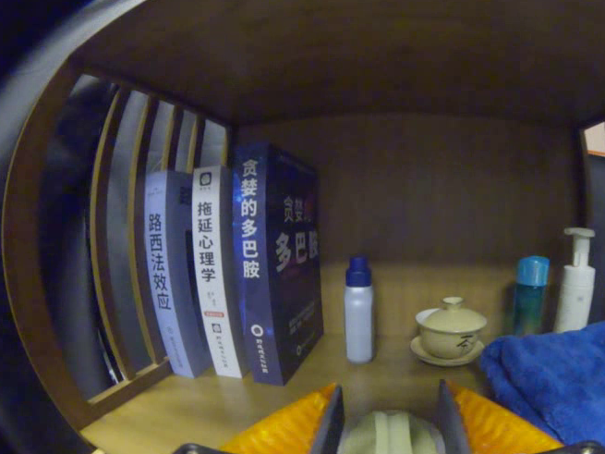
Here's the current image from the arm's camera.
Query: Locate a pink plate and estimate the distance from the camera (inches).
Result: Pink plate not found.
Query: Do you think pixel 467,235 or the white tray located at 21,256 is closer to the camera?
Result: White tray not found.
Query: Please tell me the depth of the books located at 222,259 as seen from the camera. Roughly is fine.
Result: Approximately 12 inches.
Query: Find the shelf and give the pixel.
Result: 184,409
Query: How much distance separates the camera from pixel 163,202? Roughly is fine.
Result: Approximately 12 inches.
